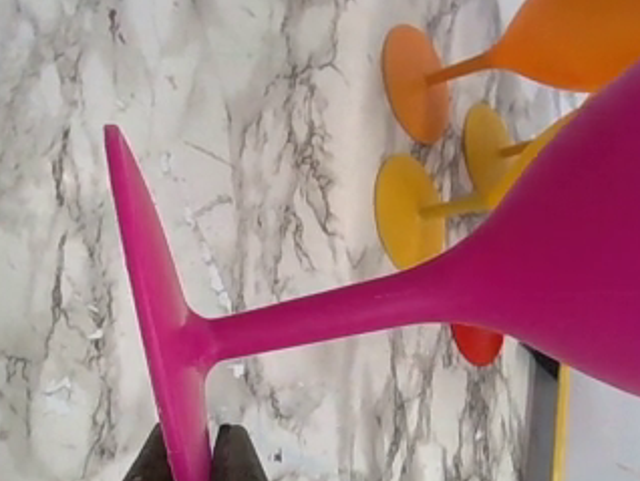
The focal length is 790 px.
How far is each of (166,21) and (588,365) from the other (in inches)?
10.69

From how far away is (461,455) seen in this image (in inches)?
19.29

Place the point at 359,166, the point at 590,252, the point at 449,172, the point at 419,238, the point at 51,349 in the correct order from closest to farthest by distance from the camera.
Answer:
the point at 590,252, the point at 51,349, the point at 359,166, the point at 419,238, the point at 449,172

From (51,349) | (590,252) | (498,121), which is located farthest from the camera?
(498,121)

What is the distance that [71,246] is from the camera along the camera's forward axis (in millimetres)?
290

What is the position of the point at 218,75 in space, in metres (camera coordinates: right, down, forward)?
(-0.048, -0.075, 0.372)

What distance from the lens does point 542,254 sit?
12.8 centimetres

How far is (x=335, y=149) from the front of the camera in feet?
1.431

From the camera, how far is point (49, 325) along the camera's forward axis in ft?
0.904

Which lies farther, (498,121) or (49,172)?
(498,121)

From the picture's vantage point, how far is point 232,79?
37.9cm

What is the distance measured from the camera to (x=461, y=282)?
0.438ft

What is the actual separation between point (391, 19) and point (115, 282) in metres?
0.280

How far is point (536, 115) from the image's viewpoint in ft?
2.184

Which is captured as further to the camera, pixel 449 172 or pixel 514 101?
pixel 514 101

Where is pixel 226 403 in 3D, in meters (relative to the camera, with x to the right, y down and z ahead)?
(-0.041, 0.071, 0.339)

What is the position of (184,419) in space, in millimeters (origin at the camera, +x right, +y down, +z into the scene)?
(-19, 25, 106)

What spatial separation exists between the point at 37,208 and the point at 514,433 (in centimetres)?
38.7

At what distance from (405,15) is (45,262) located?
321 millimetres

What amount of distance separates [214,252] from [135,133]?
62 millimetres

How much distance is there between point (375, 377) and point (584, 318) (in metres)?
0.310

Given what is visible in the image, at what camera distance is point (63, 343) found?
27.9 cm

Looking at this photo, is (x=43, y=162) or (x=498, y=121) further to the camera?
(x=498, y=121)
